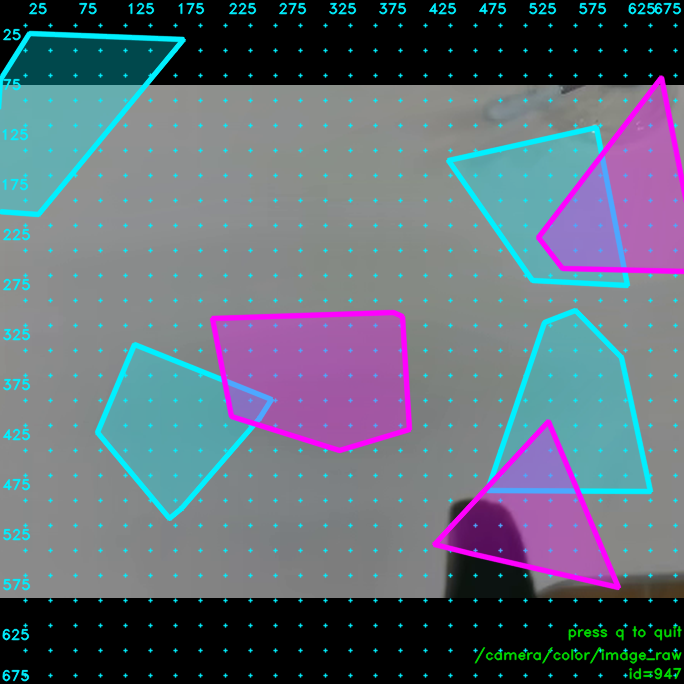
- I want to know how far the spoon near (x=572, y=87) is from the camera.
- 586 mm
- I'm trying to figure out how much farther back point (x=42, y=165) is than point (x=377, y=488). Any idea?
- 86 mm
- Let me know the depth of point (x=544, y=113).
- 582 mm
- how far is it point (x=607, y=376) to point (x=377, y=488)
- 139 mm
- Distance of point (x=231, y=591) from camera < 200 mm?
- no
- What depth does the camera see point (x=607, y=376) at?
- 506 mm
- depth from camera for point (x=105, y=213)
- 552 mm
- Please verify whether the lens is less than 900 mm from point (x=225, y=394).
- yes
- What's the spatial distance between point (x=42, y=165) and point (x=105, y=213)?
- 53 mm
